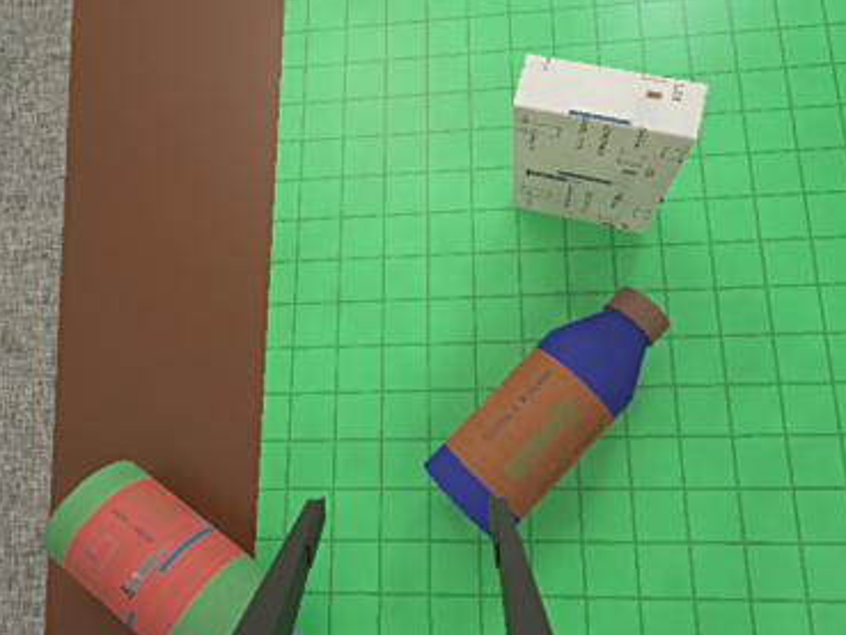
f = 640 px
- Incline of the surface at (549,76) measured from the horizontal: 0°
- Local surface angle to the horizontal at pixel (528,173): 90°
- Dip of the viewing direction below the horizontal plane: 75°
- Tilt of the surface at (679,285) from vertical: 90°
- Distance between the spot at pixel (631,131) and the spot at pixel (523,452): 6 in
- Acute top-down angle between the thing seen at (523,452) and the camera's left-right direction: 45°
